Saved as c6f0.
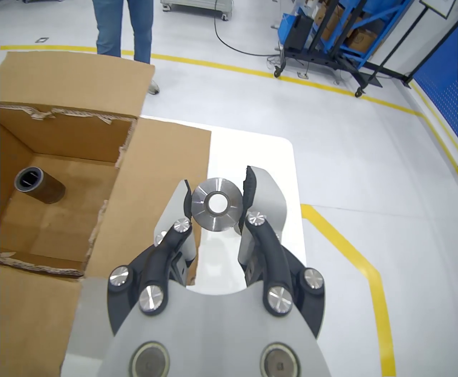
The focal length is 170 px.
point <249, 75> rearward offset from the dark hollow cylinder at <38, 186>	1432 mm.
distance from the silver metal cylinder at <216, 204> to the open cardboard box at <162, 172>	146 mm.
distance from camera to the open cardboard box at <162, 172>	236 mm.
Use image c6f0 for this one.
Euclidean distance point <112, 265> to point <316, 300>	205 mm.
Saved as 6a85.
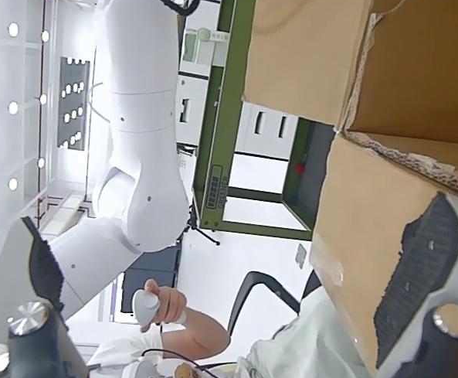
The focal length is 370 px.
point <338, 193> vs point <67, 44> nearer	Point <338, 193>.
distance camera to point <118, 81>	369 mm.
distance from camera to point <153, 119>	394 mm.
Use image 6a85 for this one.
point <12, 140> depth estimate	6107 mm.
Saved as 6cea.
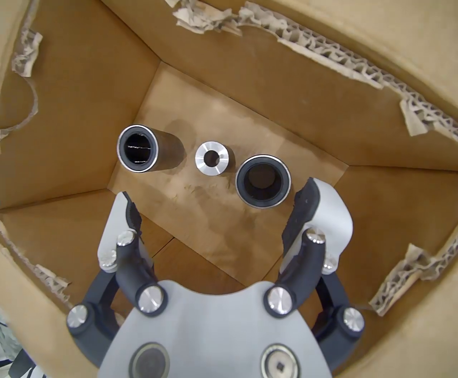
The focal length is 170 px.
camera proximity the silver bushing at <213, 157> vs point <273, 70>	Point <273, 70>.
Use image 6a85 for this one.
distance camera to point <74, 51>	6602 mm.
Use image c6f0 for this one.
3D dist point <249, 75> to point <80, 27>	2014 mm.
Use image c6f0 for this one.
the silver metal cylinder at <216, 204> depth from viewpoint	117 mm.
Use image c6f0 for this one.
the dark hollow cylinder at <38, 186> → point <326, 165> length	1540 mm.
